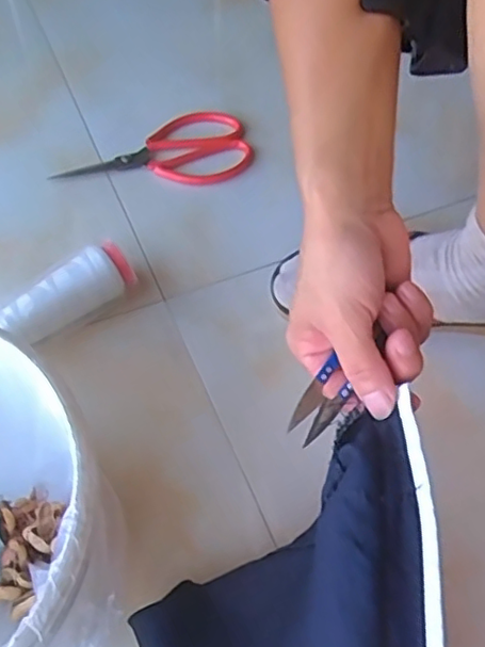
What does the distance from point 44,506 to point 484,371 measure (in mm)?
341

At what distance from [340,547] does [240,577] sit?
4.16 inches

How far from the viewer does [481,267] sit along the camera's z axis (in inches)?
17.79

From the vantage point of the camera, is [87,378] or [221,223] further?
[221,223]

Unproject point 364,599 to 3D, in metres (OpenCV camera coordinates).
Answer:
(0.052, 0.118, 0.269)

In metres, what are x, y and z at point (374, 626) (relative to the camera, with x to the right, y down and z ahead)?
(0.055, 0.126, 0.262)

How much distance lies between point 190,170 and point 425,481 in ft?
1.355

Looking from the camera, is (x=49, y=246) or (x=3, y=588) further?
(x=49, y=246)

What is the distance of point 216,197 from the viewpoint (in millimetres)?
609

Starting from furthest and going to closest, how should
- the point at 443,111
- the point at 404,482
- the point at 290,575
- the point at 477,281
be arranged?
the point at 443,111 → the point at 477,281 → the point at 290,575 → the point at 404,482

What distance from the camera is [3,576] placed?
0.368 meters

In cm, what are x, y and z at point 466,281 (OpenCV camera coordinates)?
(15.3, -2.7, 46.3)

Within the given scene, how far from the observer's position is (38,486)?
0.394 meters

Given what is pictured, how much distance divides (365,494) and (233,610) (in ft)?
0.372

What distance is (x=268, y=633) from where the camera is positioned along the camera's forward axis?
319 millimetres

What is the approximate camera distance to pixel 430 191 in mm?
646

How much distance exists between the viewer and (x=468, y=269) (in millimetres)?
462

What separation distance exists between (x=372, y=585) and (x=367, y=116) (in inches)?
9.07

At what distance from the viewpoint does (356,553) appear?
28.1cm

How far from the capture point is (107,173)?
611 mm

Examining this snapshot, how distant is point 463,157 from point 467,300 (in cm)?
23.1

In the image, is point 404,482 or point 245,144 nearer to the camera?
point 404,482

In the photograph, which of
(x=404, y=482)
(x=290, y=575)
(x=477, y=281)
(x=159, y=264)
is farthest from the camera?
(x=159, y=264)
